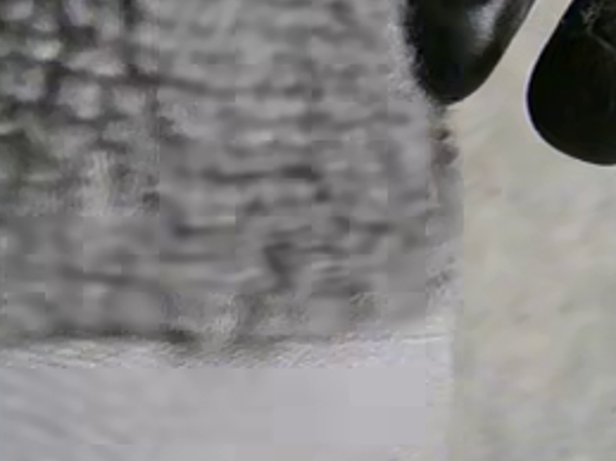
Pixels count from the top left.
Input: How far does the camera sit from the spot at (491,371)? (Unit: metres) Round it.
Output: 0.62 m.
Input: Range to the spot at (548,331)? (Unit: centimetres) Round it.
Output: 63 cm.
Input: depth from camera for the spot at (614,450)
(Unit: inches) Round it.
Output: 25 in.
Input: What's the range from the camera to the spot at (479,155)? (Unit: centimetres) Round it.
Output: 63 cm.
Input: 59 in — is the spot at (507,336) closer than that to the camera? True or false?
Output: True.
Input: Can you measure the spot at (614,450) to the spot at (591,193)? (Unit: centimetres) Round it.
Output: 17 cm.
